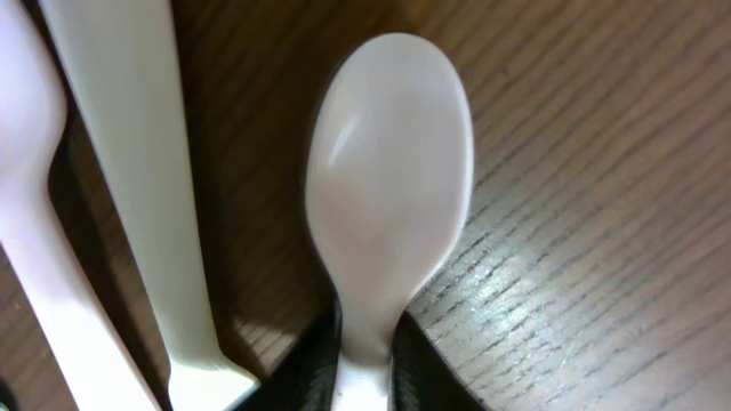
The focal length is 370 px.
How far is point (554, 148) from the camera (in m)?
0.080
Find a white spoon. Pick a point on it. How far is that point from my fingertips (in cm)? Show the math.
Where the fingertips would meet: pixel (361, 340), depth ≈ 9.5 cm
White spoon: pixel (390, 167), depth ≈ 7.8 cm
Ahead = object depth - fingertip depth = 7.8 - 9.5 = -1.7 cm
Right of the fingertips ≈ 0.6 cm
Down from the fingertips ≈ -4.3 cm
Total distance = √(ahead² + right² + down²) = √((-1.7)² + 0.6² + (-4.3)²) = 4.7 cm
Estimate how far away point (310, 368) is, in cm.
6.7
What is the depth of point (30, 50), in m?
0.070
